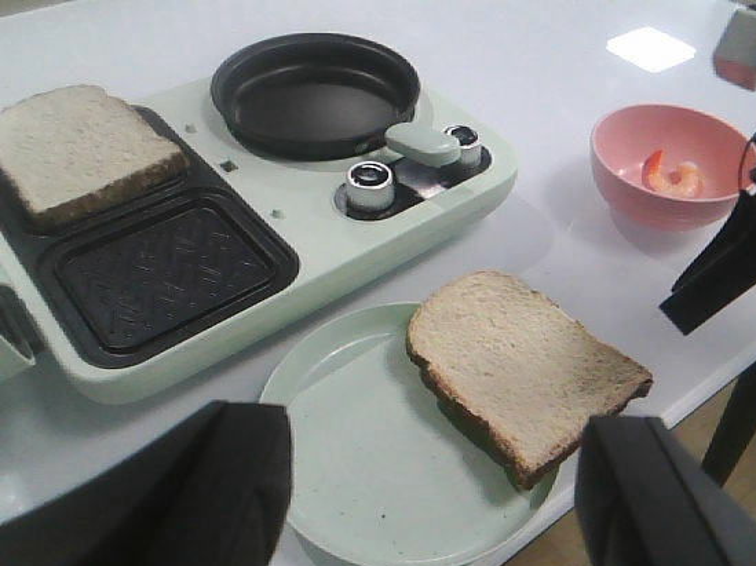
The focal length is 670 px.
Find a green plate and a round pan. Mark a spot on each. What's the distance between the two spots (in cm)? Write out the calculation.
Green plate: at (395, 495), depth ≈ 38.7 cm
Round pan: at (313, 95), depth ≈ 57.8 cm
Gap in the image plane ≈ 29.8 cm
Depth gap = 57.8 - 38.7 = 19.1 cm
Distance = √(gap in the image plane² + depth gap²) = √(29.8² + 19.1²) = 35.4 cm
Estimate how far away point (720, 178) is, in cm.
57.5
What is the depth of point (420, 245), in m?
0.490
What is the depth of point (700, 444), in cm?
133.2
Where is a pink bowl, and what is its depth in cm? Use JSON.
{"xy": [631, 131], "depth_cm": 59.4}
